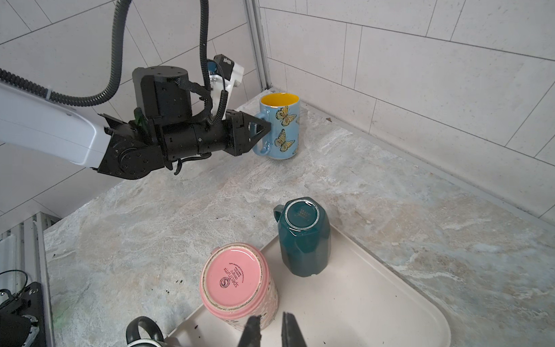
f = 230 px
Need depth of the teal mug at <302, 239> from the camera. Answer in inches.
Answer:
12 inches.
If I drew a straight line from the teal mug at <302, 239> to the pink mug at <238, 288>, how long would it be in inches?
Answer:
4 inches.
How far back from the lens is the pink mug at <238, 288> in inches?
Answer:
10 inches.
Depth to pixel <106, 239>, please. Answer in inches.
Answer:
19 inches.
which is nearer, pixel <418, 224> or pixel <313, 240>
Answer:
Pixel <313, 240>.
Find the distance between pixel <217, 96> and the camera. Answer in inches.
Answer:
15 inches.
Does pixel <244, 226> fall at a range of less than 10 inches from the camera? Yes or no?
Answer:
No.
